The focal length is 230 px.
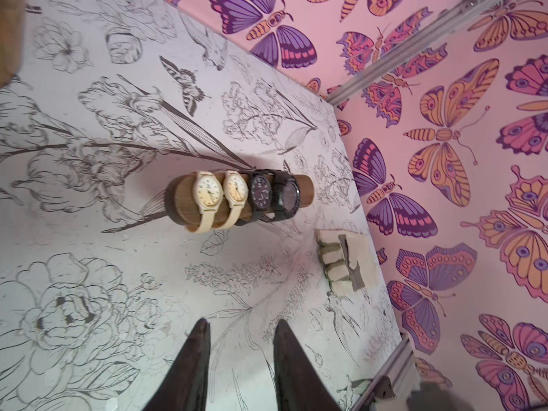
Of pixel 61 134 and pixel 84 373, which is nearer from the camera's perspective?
pixel 84 373

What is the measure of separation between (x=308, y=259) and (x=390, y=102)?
0.561 metres

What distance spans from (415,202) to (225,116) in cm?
59.0

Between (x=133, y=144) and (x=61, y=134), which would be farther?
(x=133, y=144)

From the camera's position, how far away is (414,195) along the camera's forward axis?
71.4cm

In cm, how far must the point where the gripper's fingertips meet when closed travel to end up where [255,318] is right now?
26.5

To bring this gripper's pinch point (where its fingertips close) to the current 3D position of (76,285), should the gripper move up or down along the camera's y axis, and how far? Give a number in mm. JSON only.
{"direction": "down", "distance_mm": 21}

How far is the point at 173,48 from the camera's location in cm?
35.8

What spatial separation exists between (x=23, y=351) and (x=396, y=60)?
0.947 m

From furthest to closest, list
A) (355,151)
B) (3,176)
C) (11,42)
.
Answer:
(355,151) → (11,42) → (3,176)

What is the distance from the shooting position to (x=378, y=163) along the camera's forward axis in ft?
2.545

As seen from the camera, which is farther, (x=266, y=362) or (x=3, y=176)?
(x=266, y=362)

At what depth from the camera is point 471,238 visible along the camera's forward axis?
0.640 m

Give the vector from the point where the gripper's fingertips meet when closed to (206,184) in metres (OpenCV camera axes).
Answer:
(-0.055, -0.069, 0.125)

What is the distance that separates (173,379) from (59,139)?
0.267m

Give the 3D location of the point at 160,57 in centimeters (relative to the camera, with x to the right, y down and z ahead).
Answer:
(-17.6, -21.3, 33.2)

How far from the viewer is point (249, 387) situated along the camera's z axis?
0.990ft

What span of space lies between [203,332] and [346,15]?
701 mm

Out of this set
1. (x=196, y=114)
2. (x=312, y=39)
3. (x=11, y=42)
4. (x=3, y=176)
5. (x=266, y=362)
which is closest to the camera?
(x=3, y=176)

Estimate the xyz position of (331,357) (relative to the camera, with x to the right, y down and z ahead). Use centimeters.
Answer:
(10.1, 26.1, 44.5)

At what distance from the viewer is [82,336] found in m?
0.187

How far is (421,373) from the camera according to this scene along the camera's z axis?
70.9 cm

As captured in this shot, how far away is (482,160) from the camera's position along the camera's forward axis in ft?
2.053

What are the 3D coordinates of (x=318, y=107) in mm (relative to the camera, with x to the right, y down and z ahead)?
(131, -286, 735)

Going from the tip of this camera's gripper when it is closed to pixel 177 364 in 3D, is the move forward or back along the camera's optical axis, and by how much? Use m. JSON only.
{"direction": "back", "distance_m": 0.031}

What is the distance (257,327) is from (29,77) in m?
0.389

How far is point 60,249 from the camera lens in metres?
0.189
